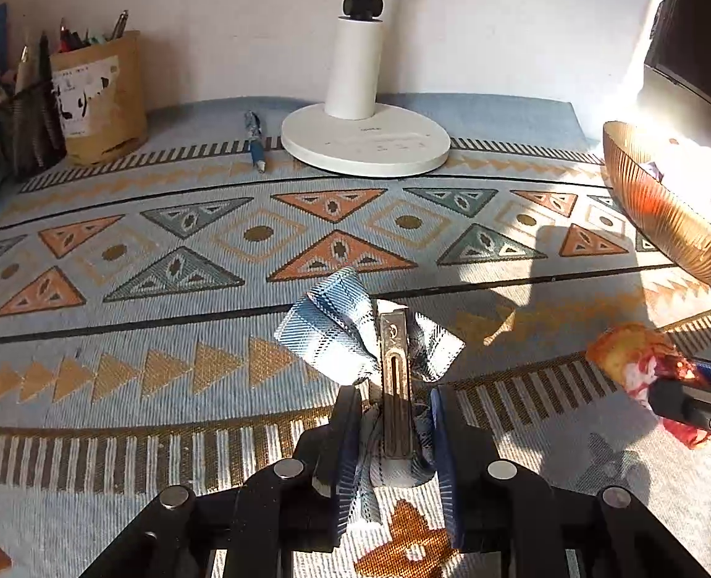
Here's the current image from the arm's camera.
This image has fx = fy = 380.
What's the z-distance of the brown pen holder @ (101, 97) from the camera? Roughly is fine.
about 25 centimeters

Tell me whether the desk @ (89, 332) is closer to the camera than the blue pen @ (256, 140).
yes

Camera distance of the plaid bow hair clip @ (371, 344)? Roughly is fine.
about 13 centimeters

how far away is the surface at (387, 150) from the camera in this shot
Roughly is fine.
about 30 centimeters

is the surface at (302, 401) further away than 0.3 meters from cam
no

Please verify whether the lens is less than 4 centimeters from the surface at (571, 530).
no

